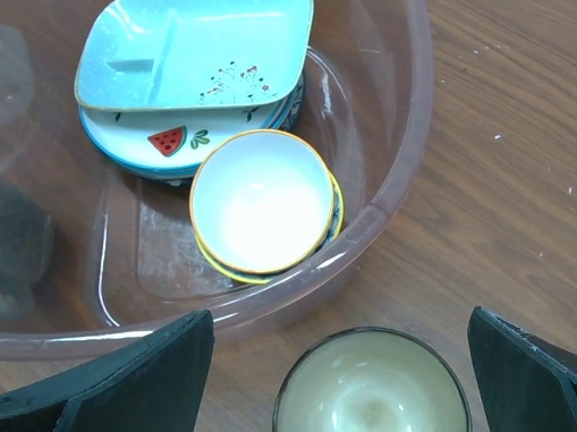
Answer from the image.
toward the pale-green divided tray @ (193, 49), the camera-relative depth direction for the plastic bin @ (416, 124): farther
The side of the image the plastic bin @ (416, 124) must move toward to reach the pale-green divided tray @ (193, 49) is the left.
Relative to the gripper, the yellow-rimmed bowl @ (263, 198) is on the left.
The vertical direction in the picture that takes the plastic bin @ (416, 124) to the pale-green divided tray @ (193, 49) is up.
the on-screen vertical direction for getting the yellow-rimmed bowl @ (263, 198) to the pale-green divided tray @ (193, 49) is up
